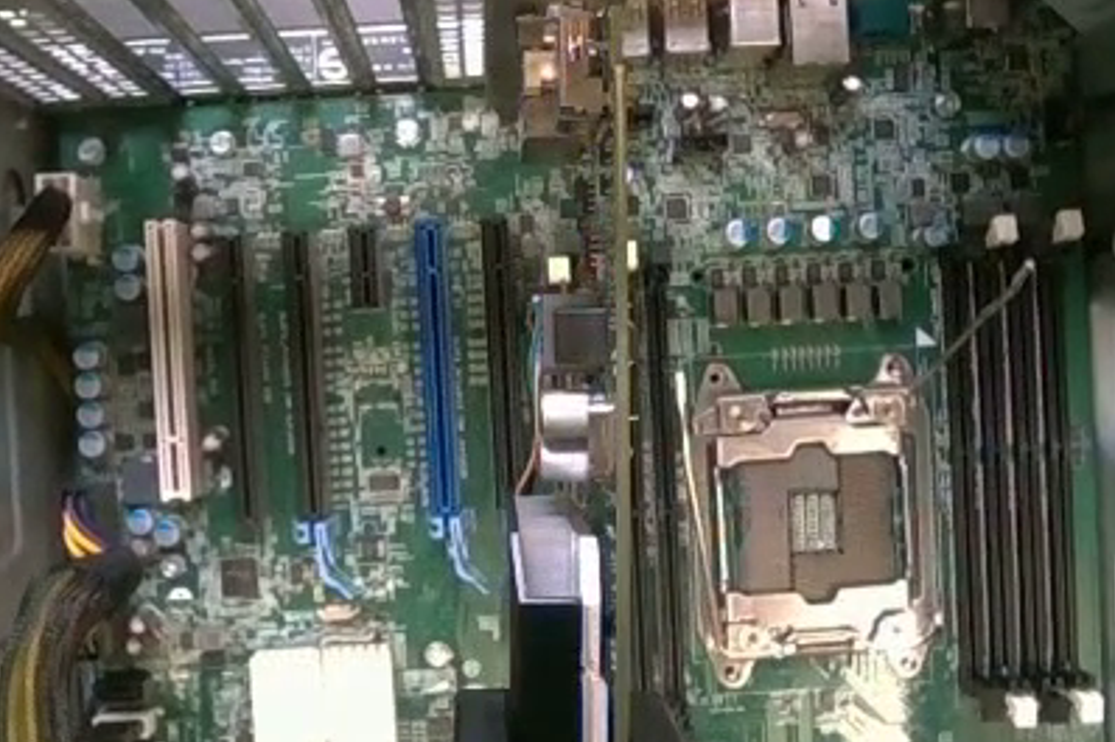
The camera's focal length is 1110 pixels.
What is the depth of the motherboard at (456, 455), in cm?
34.9
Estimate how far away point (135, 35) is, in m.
0.278
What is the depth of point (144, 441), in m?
0.346
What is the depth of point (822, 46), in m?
0.316
